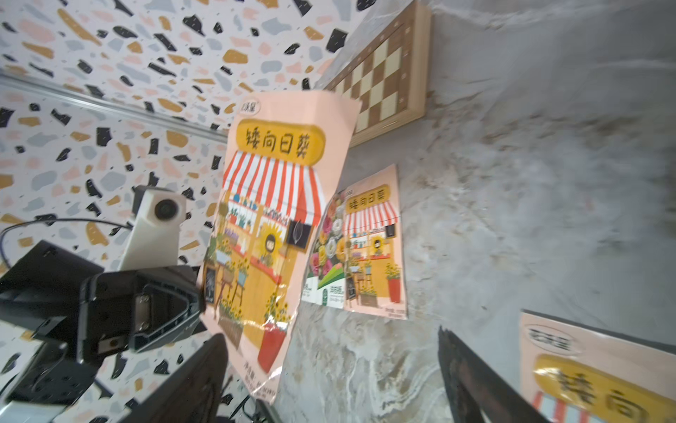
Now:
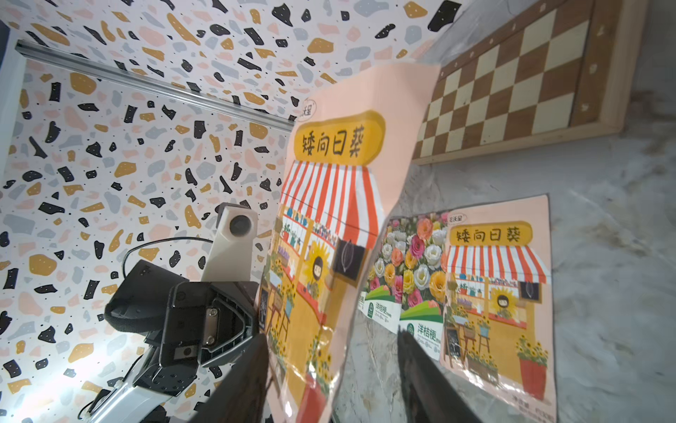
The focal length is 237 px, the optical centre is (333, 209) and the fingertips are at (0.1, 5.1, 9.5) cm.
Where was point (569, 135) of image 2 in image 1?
[401, 121]
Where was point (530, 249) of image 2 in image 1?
[389, 202]
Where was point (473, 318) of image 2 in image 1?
[362, 263]
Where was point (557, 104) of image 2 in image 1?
[390, 99]
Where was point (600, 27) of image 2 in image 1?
[406, 50]
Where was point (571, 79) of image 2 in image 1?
[395, 83]
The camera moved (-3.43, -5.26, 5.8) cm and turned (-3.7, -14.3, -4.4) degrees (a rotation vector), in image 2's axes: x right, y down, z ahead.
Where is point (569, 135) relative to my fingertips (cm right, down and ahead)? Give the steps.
Match in image 1: (401, 121)
Lens distortion: small
With the camera's turn undone = (401, 121) rotated by (3.7, 14.3, 4.4) degrees = (483, 100)
Disparity in x = 483 - 569 = -86 px
Pixels from centre = 483 - 333 = 150 px
Depth = (focal length × move right - pixels from centre × move ahead) / disparity = (237 × (-3.43) - 150 × 5.8) / (-86) = (-812.91 - 870) / (-86) = -1682.91 / (-86) = 19.6 cm
Right of the camera ≈ 19.6 cm
Down from the camera ≈ -5.7 cm
From the fingertips = (right, down, depth) - fingertips = (19.6, -5.7, 19.6) - (0.1, 5.1, 9.5) = (19.5, -10.8, 10.1) cm
Between the fingers? no
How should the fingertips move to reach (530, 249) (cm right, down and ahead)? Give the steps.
Match in image 1: (389, 202)
Lens distortion: small
With the camera's turn undone = (389, 202) rotated by (3.7, 14.3, 4.4) degrees = (458, 192)
Disparity in x = 458 - 530 = -72 px
Pixels from centre = 458 - 333 = 125 px
Depth = (focal length × move right - pixels from centre × move ahead) / disparity = (237 × (-3.43) - 125 × 5.8) / (-72) = (-812.91 - 725) / (-72) = -1537.91 / (-72) = 21.4 cm
Right of the camera ≈ 17.9 cm
Down from the camera ≈ 3.3 cm
From the fingertips = (right, down, depth) - fingertips = (17.9, 3.3, 21.4) - (0.1, 5.1, 9.5) = (17.8, -1.8, 11.9) cm
Between the fingers? no
